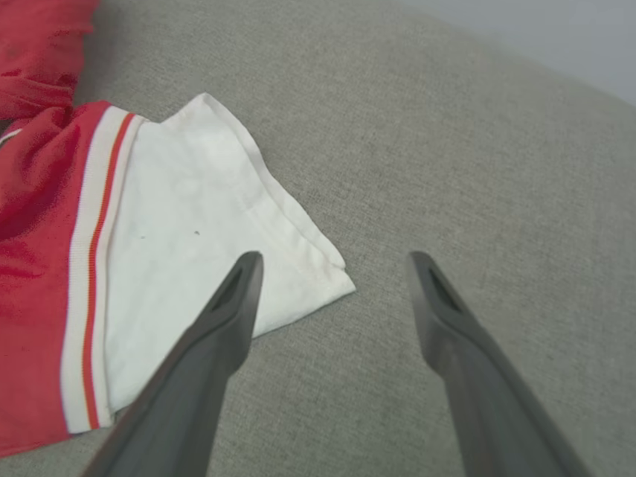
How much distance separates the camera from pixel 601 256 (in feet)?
0.71

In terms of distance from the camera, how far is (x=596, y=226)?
0.23m

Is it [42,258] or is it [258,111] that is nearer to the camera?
[42,258]

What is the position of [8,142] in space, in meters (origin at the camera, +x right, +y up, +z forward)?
(-0.146, 0.045, 0.170)

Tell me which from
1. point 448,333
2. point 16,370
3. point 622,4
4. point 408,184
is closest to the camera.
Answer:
point 448,333

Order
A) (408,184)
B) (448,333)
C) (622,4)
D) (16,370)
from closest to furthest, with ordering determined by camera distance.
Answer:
(448,333) → (16,370) → (408,184) → (622,4)

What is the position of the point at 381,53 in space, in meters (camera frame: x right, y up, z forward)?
(0.048, 0.140, 0.272)

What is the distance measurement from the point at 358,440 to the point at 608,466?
12.7cm

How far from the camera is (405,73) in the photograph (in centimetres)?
26.6

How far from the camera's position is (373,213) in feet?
0.68

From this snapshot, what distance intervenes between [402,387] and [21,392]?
6.63 inches

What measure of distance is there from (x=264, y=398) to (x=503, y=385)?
12.2 centimetres

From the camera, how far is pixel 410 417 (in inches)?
6.53

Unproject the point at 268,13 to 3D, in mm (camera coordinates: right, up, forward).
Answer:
(-38, 171, 275)

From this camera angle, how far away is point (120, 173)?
0.604ft

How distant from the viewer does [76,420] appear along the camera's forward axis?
0.494ft

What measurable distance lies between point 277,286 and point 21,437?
123 mm

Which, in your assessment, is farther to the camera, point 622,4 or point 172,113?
point 622,4

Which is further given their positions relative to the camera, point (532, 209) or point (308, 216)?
point (532, 209)

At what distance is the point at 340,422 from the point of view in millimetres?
162

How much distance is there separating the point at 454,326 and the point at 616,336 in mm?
186

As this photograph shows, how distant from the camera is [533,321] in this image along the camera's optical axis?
0.631 feet

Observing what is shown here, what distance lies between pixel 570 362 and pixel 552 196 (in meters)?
0.11
